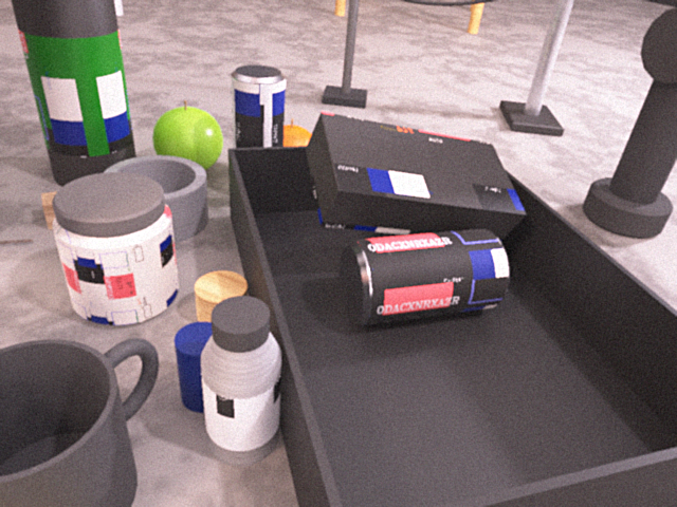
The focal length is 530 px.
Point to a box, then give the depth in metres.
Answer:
(407,180), 0.413 metres

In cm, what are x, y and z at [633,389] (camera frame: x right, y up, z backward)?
(21.4, -9.9, -38.3)

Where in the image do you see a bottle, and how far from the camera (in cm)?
(241,382), 27.1 cm

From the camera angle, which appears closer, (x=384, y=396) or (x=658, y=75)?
(x=384, y=396)

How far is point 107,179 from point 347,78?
54.9 cm

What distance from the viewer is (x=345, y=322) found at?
418 mm

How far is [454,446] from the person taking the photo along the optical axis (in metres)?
0.331

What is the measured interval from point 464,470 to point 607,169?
22.42 inches

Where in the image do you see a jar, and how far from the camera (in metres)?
(116, 247), 0.354 metres

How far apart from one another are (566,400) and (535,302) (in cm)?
11.0

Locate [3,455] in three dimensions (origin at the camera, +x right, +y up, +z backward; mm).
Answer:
(-186, -113, -293)

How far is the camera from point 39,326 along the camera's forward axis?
390mm

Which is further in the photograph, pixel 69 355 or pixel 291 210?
pixel 291 210

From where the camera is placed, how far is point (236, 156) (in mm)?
503

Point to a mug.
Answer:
(59, 413)

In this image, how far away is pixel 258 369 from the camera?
0.898 feet

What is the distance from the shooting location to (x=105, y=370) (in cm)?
26.8

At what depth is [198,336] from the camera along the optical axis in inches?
12.72

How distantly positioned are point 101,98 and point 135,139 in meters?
0.165

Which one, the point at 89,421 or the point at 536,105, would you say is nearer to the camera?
the point at 89,421

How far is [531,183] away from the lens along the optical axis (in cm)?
67.4
